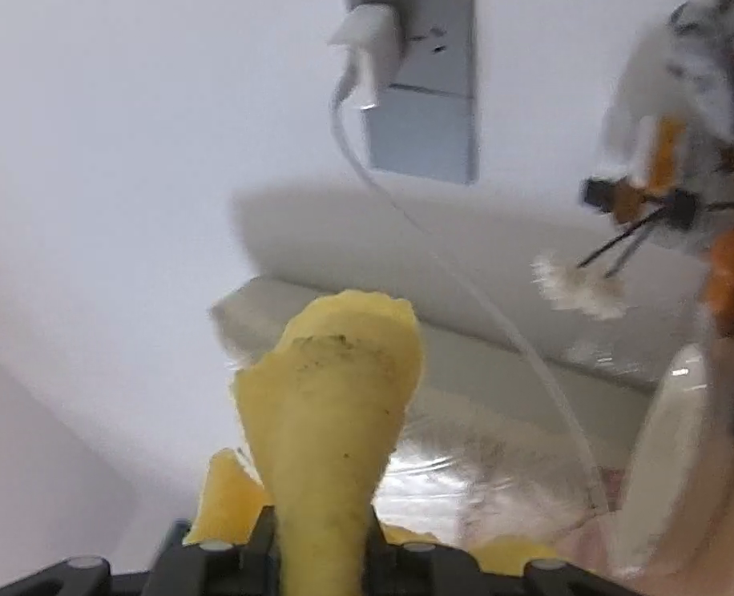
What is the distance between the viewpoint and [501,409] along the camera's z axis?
531mm

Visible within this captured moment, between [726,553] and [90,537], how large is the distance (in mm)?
2694

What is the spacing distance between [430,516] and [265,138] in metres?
0.428

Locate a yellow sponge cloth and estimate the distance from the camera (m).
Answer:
[335,424], 0.111 m

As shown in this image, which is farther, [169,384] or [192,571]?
[169,384]

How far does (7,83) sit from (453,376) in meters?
0.578

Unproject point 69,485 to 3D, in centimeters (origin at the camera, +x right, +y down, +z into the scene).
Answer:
(-123.1, 75.0, 218.1)

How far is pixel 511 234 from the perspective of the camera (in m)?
0.471

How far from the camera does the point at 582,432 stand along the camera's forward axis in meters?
0.508

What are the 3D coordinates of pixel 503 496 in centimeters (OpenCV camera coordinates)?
(12.9, 18.0, 52.5)

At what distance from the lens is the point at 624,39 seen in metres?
0.318

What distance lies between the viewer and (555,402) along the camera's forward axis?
528 mm

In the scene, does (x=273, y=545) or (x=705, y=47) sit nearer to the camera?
(x=273, y=545)

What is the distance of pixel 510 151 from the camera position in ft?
1.372

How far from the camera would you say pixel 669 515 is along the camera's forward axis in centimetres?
24.1

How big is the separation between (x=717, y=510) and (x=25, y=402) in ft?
7.170

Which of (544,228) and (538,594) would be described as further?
(544,228)

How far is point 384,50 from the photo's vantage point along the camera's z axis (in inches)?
14.16
